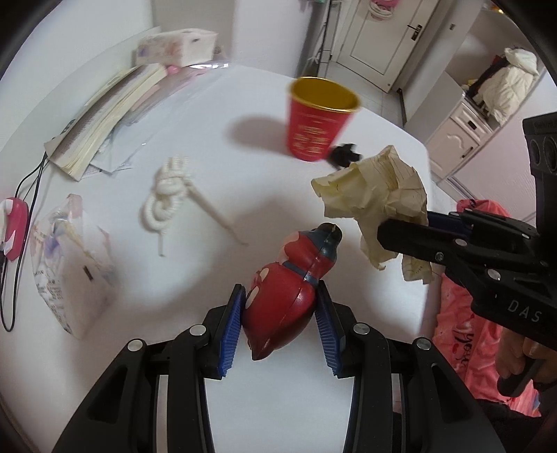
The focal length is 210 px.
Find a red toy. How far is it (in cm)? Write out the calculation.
Location: (281, 298)
Opposite edges: (255, 275), (314, 301)
Span in the image = √((314 − 255)² + (301 − 275)²) = 64 px
Real span ≈ 3.1 cm
Depth = focal length × real span / span in the image = 210 × 3.1 / 64 = 10.2 cm
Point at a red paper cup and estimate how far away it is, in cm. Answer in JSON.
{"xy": [318, 121], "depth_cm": 16.9}
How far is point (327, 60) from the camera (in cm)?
119.6
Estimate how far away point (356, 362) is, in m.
0.061
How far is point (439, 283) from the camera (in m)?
1.003
